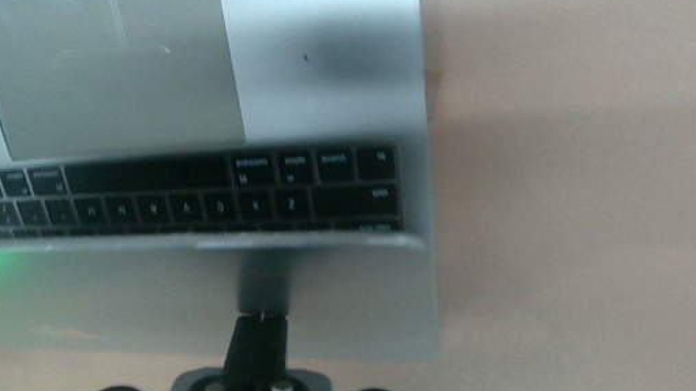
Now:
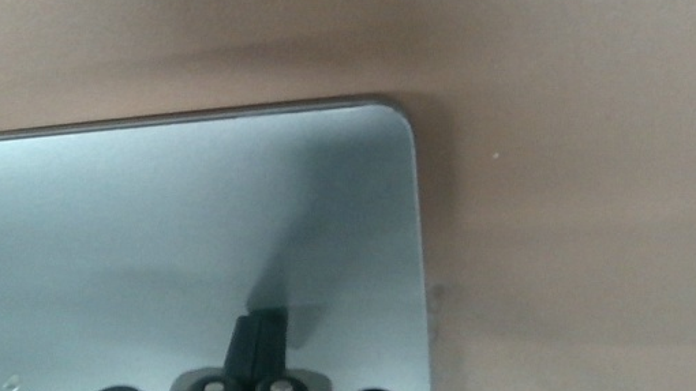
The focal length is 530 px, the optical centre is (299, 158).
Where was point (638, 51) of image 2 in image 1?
out of view
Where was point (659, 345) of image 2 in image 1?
[584, 108]
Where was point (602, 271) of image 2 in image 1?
[542, 50]
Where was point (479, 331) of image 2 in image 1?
[460, 103]
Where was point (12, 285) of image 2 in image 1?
[137, 76]
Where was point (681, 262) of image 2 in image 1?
[594, 40]
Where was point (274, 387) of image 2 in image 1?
on the gripper
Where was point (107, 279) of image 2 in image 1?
[205, 66]
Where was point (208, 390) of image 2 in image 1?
on the gripper
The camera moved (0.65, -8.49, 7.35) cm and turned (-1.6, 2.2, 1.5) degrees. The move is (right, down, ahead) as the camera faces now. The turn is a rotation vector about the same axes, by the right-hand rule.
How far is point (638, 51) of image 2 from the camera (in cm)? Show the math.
Match in image 1: out of view, so can't triangulate
Estimated depth ≈ 12.3 cm
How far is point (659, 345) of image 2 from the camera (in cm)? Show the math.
Match in image 1: (584, 108)
Lens distortion: small
Corrected for the turn = (584, 108) rotated by (1.6, -2.2, -1.5) degrees = (558, 87)
Disparity in y = 87 − 345 = -258 px
Pixels from centre = 87 − 158 = -71 px
Depth = (focal length × move down − pixels from centre × move ahead) / disparity = (530 × (-8.49) − (-71) × 7.35) / (-258) = (-4499.7 − (-521.85)) / (-258) = -3977.85 / (-258) = 15.4 cm
